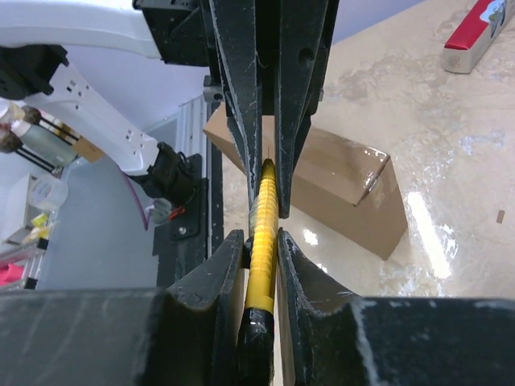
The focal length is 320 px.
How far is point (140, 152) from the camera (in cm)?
52.0
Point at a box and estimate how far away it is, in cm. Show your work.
Position in the image: (484, 23)
Opposite edges: (462, 22), (491, 43)
Span in the image = sqrt((491 - 462)^2 + (43 - 22)^2) = 36 px
True span ≈ 5.8 cm
Distance = focal length * true span / span in the image = 320 * 5.8 / 36 = 51.6 cm
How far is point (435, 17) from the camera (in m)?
0.586
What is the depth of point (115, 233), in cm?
72.9
